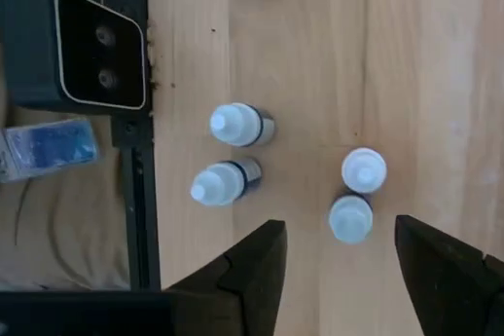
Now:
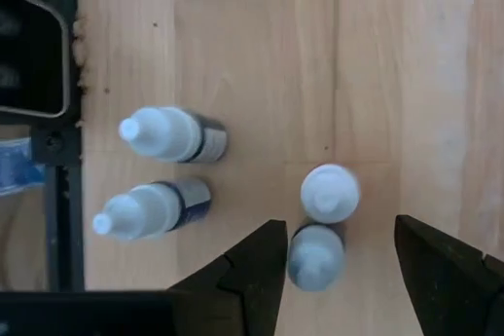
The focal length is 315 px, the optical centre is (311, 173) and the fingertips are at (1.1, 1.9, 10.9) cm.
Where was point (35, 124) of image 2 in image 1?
[116, 114]
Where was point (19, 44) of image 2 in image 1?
[115, 53]
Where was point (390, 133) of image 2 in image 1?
[409, 122]
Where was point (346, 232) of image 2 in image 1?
[374, 200]
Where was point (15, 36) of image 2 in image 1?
[111, 46]
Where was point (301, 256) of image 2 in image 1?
[340, 217]
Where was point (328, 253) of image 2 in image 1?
[364, 214]
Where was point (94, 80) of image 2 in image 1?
[163, 77]
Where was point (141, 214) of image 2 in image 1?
[222, 186]
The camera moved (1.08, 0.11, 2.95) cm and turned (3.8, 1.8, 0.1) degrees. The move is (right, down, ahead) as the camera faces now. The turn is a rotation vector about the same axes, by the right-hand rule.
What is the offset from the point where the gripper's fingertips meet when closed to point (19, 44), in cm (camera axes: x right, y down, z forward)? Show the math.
Same point in image 1: (115, 53)
Lens distortion: small
With the camera's turn undone = (115, 53) rotated by (-3.8, -1.8, -0.1) degrees = (106, 75)
Shift in x = 106 - 19 = 87 px
Pixels from centre = 106 - 311 = -205 px
Depth = (focal length * move right - pixels from centre * move ahead) / shift = (315 * 1.08 - (-205) * 2.95) / 87 = (340.2 - (-604.75)) / 87 = 944.95 / 87 = 10.9 cm
Right of the camera = (x - centre x) * depth / focal length = (19 - 311) * 10.9 / 315 = -10.1 cm
Down from the camera = (y - centre y) * depth / focal length = (44 - 173) * 10.9 / 315 = -4.5 cm
Offset = (right, down, depth) - fingertips = (-10.1, -4.5, 10.9) - (1.1, 1.9, 10.9) = (-11.2, -6.4, 0.0) cm
Is that point where the fingertips would close? no
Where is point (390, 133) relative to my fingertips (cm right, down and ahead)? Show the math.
Same point in image 1: (409, 122)
Lens distortion: small
With the camera's turn undone = (409, 122) rotated by (-3.8, -1.8, -0.1) degrees = (397, 143)
Shift in y = 143 - 133 = 10 px
Pixels from centre = 143 - 173 = -30 px
Depth = (focal length * move down - pixels from centre * move ahead) / shift = (315 * 0.11 - (-30) * 2.95) / 10 = (34.65 - (-88.5)) / 10 = 123.15 / 10 = 12.3 cm
Right of the camera = (x - centre x) * depth / focal length = (390 - 311) * 12.3 / 315 = 3.1 cm
Down from the camera = (y - centre y) * depth / focal length = (133 - 173) * 12.3 / 315 = -1.6 cm
Offset = (right, down, depth) - fingertips = (3.1, -1.6, 12.3) - (1.1, 1.9, 10.9) = (2.0, -3.5, 1.4) cm
Is that point where the fingertips would close? no
